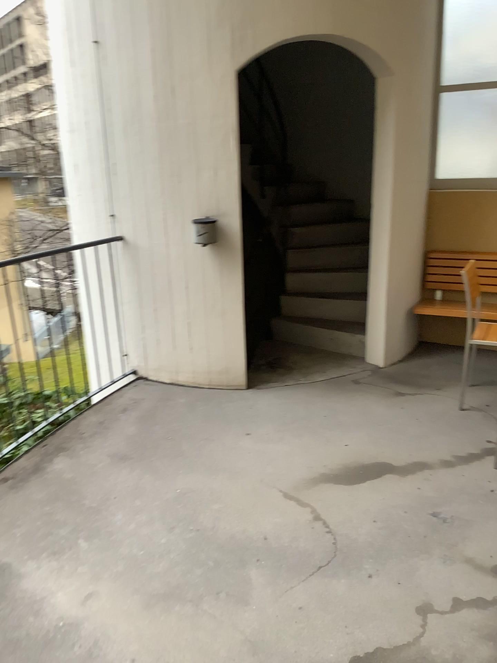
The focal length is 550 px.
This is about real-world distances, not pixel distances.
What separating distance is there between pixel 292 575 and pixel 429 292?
3.02 meters

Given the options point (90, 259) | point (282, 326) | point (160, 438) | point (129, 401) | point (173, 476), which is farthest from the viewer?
point (282, 326)

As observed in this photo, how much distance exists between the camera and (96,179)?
3.71 m

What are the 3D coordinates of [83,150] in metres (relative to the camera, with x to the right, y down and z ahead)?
(-1.10, -1.16, 3.68)

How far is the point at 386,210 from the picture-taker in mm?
3973

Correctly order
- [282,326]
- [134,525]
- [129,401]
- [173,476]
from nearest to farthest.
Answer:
1. [134,525]
2. [173,476]
3. [129,401]
4. [282,326]

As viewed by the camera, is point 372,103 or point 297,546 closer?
point 297,546

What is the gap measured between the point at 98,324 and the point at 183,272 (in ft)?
2.78

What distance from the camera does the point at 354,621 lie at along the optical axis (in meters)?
1.79

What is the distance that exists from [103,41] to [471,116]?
276 centimetres

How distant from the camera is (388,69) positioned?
12.0 feet

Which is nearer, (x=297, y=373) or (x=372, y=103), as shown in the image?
(x=372, y=103)

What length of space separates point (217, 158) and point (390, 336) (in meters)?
1.91

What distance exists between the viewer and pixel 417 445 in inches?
115

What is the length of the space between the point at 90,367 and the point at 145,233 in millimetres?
1105

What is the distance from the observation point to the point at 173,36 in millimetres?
3211

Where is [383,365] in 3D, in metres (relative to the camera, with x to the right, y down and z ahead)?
(1.02, 0.31, 4.13)

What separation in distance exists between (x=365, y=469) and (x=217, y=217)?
5.69 ft

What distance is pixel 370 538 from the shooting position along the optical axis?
7.18 ft

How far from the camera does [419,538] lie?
7.17 ft

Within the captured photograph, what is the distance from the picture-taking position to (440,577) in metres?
1.97

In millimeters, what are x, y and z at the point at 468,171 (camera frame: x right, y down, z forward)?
(1761, -1220, 4379)

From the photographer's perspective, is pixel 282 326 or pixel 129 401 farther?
pixel 282 326
